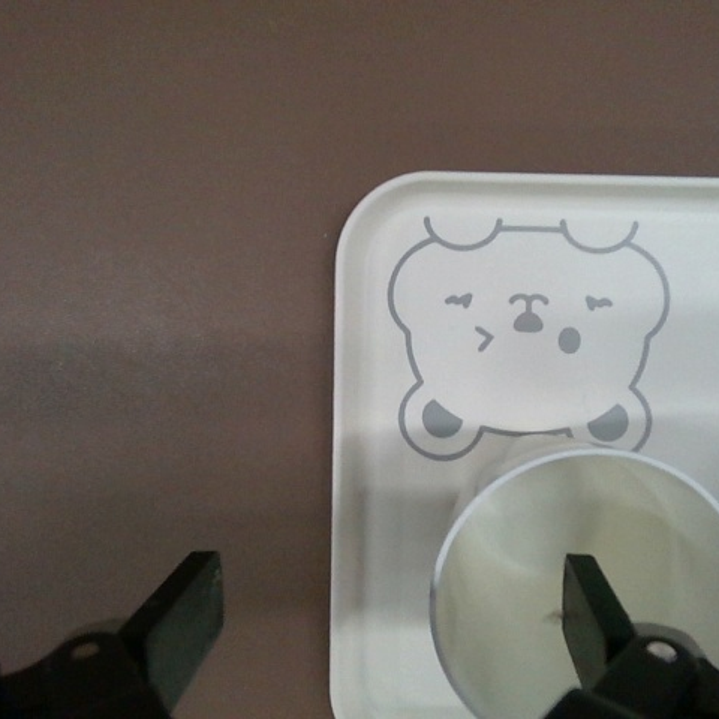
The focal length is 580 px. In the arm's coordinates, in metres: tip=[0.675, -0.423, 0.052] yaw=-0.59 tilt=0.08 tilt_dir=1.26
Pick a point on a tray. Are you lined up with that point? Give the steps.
Tray: pixel (718, 315)
Going straight down, the gripper lands at: (405, 528)
Error right in the picture ~ 0.118 m
Error up in the picture ~ 0.079 m
Picture right, in the arm's axes = (cos(yaw), sin(yaw)) = (cos(-0.59), sin(-0.59)) = (0.831, -0.556)
Picture up, in the arm's axes = (-sin(yaw), cos(yaw)) = (0.556, 0.831)
Move = error right * picture right + error up * picture up = 0.118 * (0.831, -0.556) + 0.079 * (0.556, 0.831) = (0.142, 0.000) m
New position = tip + move = (0.675, -0.423) + (0.142, 0.000) = (0.817, -0.423) m
Distance to move = sqrt(0.142**2 + 0.000**2) = 0.142 m
Lined up (within 0.02 m)? 0.142 >= 0.02, so no
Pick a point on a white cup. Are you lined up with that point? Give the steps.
White cup: pixel (671, 554)
Going straight down, the gripper lands at: (405, 528)
Error right in the picture ~ 0.091 m
Error up in the picture ~ -0.003 m
Picture right, in the arm's axes = (cos(yaw), sin(yaw)) = (cos(-0.59), sin(-0.59)) = (0.831, -0.556)
Picture up, in the arm's axes = (-sin(yaw), cos(yaw)) = (0.556, 0.831)
Move = error right * picture right + error up * picture up = 0.091 * (0.831, -0.556) + (-0.003) * (0.556, 0.831) = (0.074, -0.053) m
New position = tip + move = (0.675, -0.423) + (0.074, -0.053) = (0.749, -0.476) m
Distance to move = sqrt(0.074**2 + (-0.053)**2) = 0.091 m
Lined up (within 0.02 m)? 0.091 >= 0.02, so no
